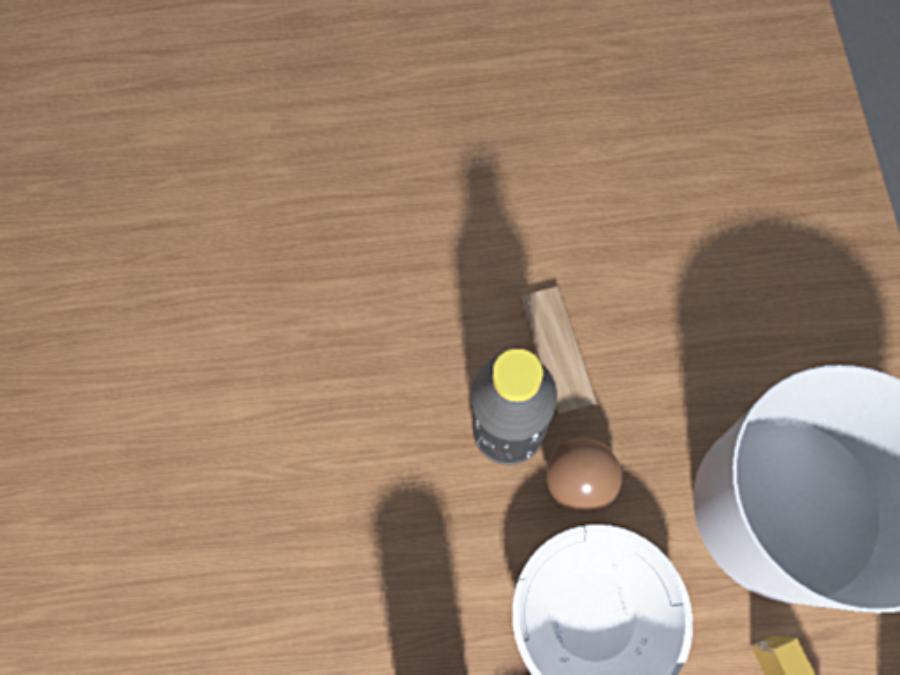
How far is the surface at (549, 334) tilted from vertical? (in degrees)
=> 90°
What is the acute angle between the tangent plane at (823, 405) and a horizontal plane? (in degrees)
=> 87°
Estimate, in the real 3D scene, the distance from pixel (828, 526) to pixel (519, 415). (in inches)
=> 11.1 inches
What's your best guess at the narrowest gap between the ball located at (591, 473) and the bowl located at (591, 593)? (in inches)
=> 0.6 inches
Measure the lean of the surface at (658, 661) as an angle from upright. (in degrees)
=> 26°
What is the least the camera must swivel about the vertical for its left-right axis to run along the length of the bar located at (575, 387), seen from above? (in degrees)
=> 75°
